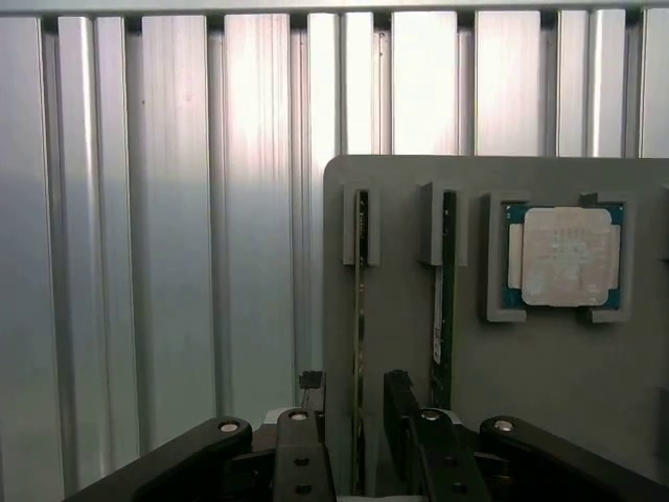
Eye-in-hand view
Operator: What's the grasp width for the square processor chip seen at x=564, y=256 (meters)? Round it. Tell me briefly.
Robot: I'd put it at 0.04 m.
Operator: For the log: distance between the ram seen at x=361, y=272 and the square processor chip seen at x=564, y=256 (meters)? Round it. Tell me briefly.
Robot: approx 0.09 m
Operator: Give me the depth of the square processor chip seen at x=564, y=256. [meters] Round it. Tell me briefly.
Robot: 0.18 m or so.
